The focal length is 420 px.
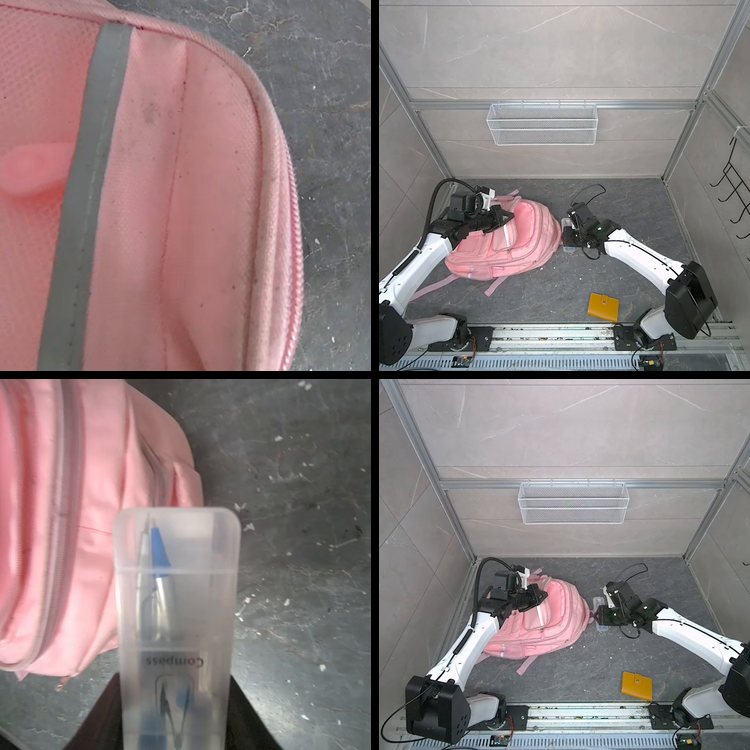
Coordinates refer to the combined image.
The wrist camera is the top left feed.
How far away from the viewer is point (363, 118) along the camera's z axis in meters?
0.559

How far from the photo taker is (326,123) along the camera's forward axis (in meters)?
0.503

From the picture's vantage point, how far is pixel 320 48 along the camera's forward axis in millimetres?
520

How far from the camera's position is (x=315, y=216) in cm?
46.1

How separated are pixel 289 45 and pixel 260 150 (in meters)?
0.425

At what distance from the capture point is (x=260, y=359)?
0.083 m

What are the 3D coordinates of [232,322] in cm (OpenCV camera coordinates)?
(1.1, 2.7, 8.7)

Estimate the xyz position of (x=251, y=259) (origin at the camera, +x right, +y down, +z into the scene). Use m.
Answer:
(0.015, 0.015, 0.088)

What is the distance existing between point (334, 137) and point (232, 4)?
0.635 feet

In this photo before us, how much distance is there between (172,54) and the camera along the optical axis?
120mm

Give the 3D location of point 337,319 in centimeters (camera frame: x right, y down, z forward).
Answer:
(17.7, 14.5, 45.5)

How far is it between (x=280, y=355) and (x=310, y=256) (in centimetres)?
38.1

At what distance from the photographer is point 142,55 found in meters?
0.123

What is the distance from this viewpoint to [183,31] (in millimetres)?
122

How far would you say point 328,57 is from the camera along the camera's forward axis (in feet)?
1.731
